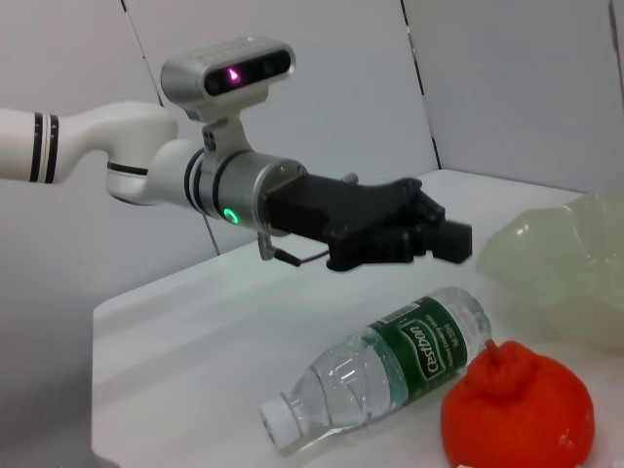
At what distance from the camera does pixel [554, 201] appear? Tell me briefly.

Maybe 28.4 inches.

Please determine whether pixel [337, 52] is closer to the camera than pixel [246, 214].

No.

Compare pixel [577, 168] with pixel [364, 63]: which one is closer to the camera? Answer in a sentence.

Pixel [577, 168] is closer.

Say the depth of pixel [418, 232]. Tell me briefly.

13.9 inches from the camera.

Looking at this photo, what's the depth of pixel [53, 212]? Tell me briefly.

31.9 inches.

